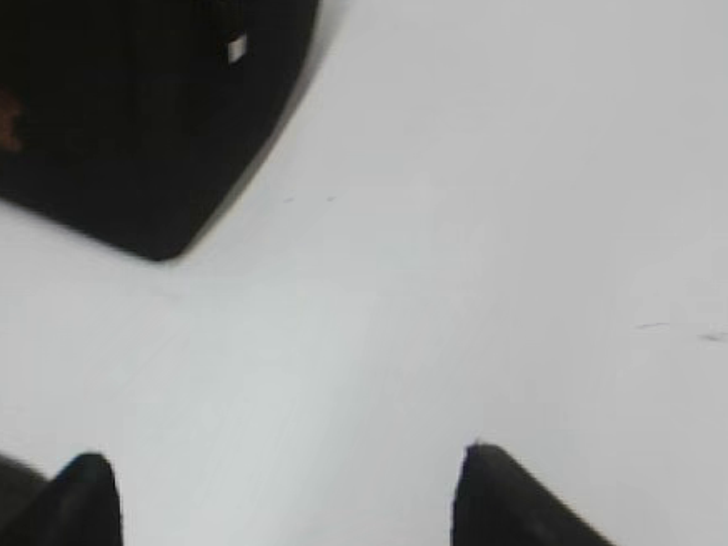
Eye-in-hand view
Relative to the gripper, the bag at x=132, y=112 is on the left.
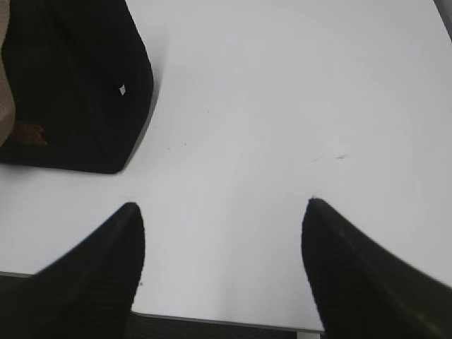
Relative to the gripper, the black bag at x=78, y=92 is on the left.
